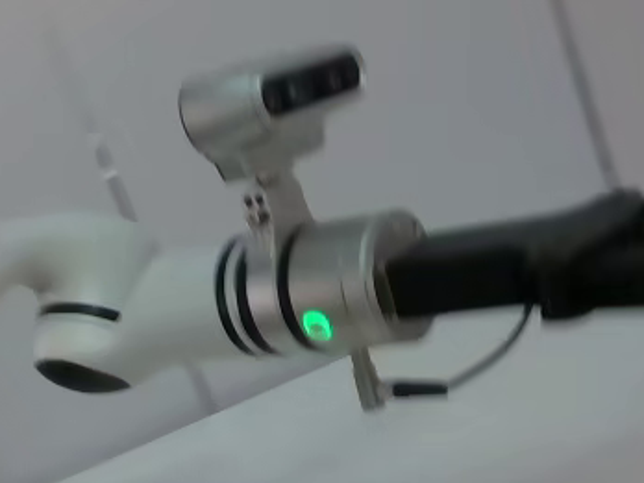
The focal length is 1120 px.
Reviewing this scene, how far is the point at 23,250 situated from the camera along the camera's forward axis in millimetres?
582

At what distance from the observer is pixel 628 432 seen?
657 millimetres

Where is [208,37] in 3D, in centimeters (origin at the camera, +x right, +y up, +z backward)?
(-9.1, 16.1, -90.2)

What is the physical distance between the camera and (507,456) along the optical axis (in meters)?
0.678

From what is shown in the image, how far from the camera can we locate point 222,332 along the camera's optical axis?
542mm

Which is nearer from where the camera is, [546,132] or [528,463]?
[528,463]

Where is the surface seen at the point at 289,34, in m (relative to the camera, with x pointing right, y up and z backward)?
(-0.027, 0.167, -0.921)

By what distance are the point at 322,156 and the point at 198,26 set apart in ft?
0.479

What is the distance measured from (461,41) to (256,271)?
497mm

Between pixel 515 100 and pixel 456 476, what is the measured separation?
421 mm

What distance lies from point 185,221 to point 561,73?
35.4 centimetres

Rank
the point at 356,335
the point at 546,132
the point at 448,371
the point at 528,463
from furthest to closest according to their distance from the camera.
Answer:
1. the point at 546,132
2. the point at 448,371
3. the point at 528,463
4. the point at 356,335

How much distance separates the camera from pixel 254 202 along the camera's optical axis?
0.529 meters

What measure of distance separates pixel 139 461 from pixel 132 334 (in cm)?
33.9

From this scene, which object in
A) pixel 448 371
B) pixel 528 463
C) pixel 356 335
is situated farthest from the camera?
pixel 448 371

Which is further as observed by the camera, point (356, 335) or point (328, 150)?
point (328, 150)

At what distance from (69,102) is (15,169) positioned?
67 millimetres

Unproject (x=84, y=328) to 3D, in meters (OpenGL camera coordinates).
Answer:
(-0.122, -0.045, -0.570)

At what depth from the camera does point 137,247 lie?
0.594 meters

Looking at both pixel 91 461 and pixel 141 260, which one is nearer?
pixel 141 260

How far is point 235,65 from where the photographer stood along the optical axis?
0.912m

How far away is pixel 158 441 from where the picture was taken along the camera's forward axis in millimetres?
906

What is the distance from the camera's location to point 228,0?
902 mm
